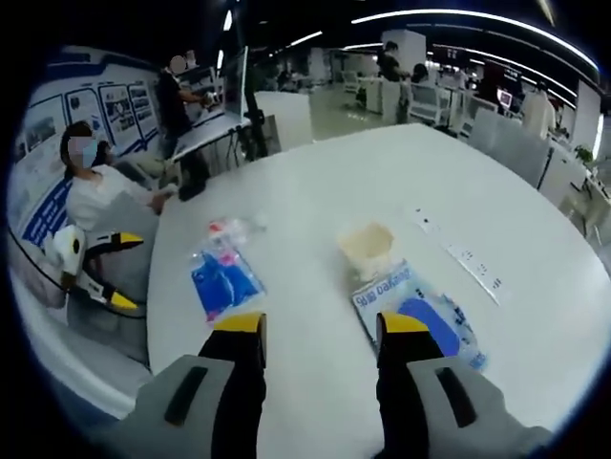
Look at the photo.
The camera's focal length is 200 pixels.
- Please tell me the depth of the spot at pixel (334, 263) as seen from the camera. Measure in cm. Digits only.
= 32.8
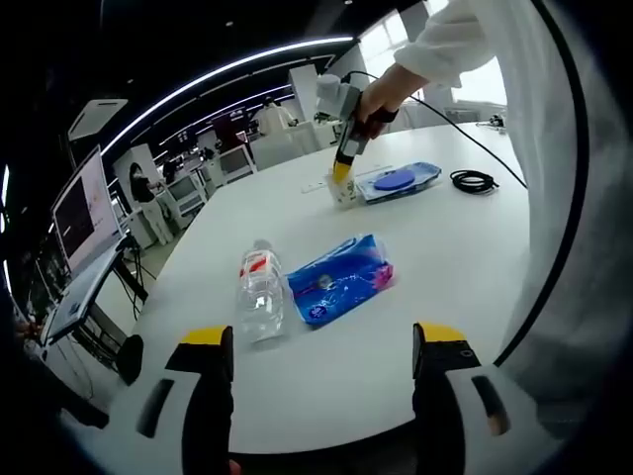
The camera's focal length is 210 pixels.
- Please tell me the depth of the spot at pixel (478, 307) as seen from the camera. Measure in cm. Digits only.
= 18.1
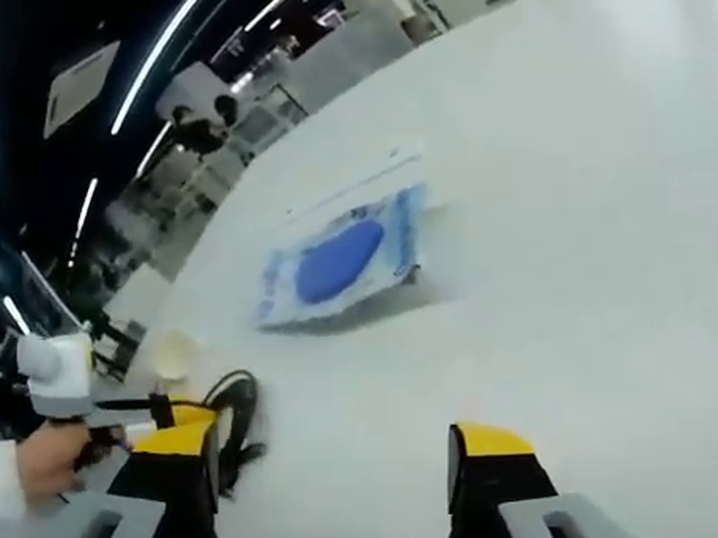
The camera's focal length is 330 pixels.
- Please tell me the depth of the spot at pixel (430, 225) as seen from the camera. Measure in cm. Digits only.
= 27.7
